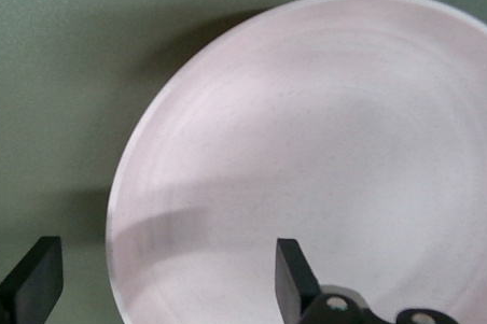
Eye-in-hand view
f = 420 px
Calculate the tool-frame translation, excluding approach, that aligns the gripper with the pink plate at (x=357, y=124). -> right 8.5 cm, up 5.3 cm
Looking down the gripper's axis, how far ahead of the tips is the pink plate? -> 3.2 cm
